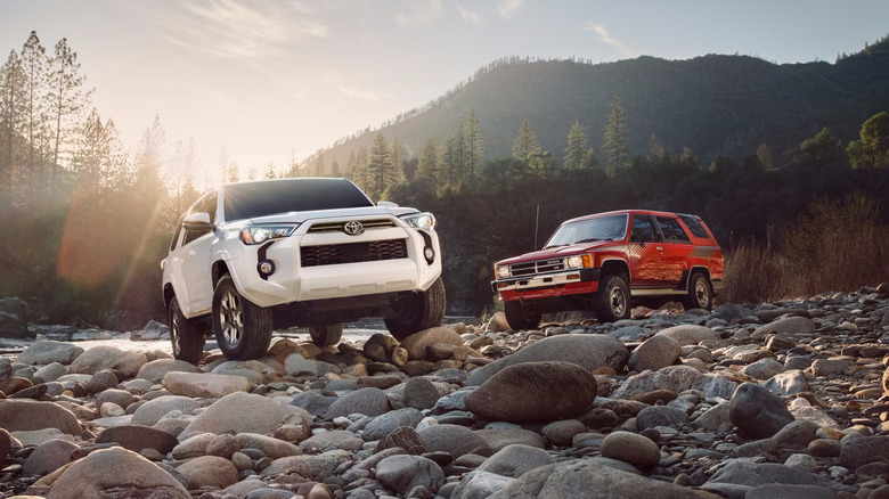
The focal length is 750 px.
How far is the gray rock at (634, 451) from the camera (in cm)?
368.6
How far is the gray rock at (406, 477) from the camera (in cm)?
360.9
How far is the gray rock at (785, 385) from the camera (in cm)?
552.0
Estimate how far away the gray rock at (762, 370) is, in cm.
641.0
